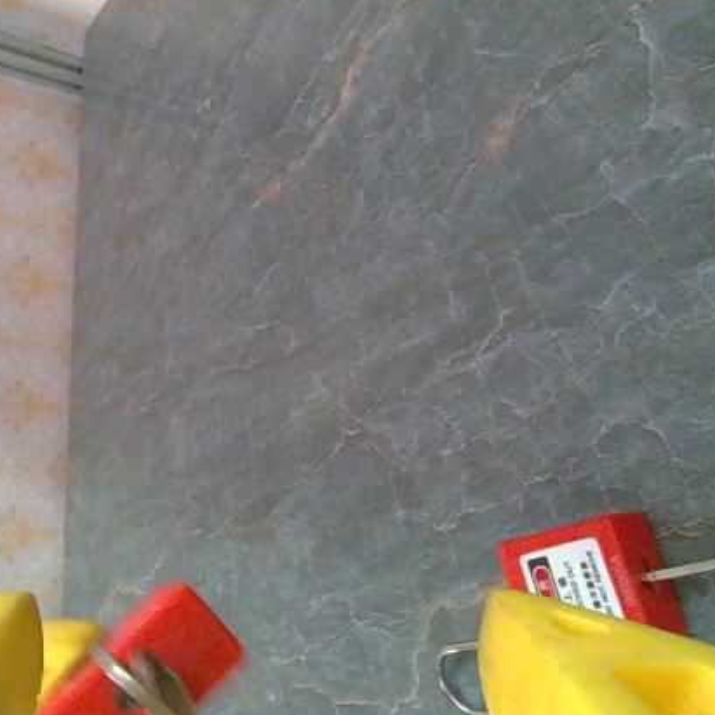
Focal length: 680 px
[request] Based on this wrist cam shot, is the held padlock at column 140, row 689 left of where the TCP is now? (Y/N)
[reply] Y
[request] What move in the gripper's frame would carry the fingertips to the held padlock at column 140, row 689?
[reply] left 0.022 m, then down 0.031 m, then forward 0.014 m
